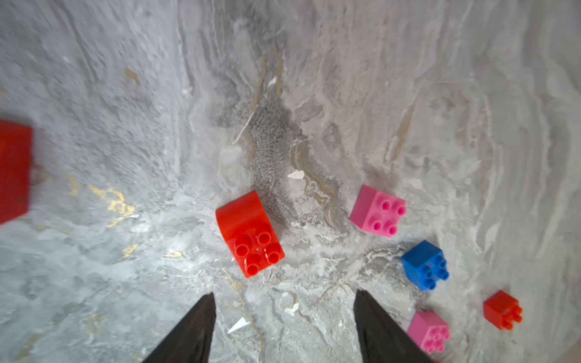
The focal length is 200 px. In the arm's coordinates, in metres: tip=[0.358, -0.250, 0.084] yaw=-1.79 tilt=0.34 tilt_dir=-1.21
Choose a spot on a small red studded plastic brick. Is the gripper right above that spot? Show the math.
Small red studded plastic brick: pixel (245, 224)
Spot straight below the gripper: (266, 248)
Gap right in the image ~ -0.012 m
Gap up in the image ~ 0.015 m
Image right, in the arm's axes = (cos(yaw), sin(yaw)) = (cos(-1.79), sin(-1.79)) = (-0.217, -0.976)
Image up, in the arm's axes = (-sin(yaw), cos(yaw)) = (0.976, -0.217)
Move = gap right * image right + gap up * image up = -0.012 * (-0.217, -0.976) + 0.015 * (0.976, -0.217) = (0.017, 0.008) m
Goal = tip + move = (0.358, -0.250) + (0.017, 0.008) = (0.375, -0.242) m
Distance to move = sqrt(0.017**2 + 0.008**2) = 0.019 m
Lined up (within 0.02 m)? 0.019 < 0.02, so yes
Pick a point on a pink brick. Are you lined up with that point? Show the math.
Pink brick: pixel (378, 210)
Spot straight below the gripper: (266, 248)
Gap right in the image ~ 0.087 m
Gap up in the image ~ 0.013 m
Image right, in the arm's axes = (cos(yaw), sin(yaw)) = (cos(-1.79), sin(-1.79)) = (-0.217, -0.976)
Image up, in the arm's axes = (-sin(yaw), cos(yaw)) = (0.976, -0.217)
Move = gap right * image right + gap up * image up = 0.087 * (-0.217, -0.976) + 0.013 * (0.976, -0.217) = (-0.006, -0.088) m
Goal = tip + move = (0.358, -0.250) + (-0.006, -0.088) = (0.352, -0.338) m
Distance to move = sqrt((-0.006)**2 + (-0.088)**2) = 0.088 m
Lined up (within 0.02 m)? 0.088 >= 0.02, so no
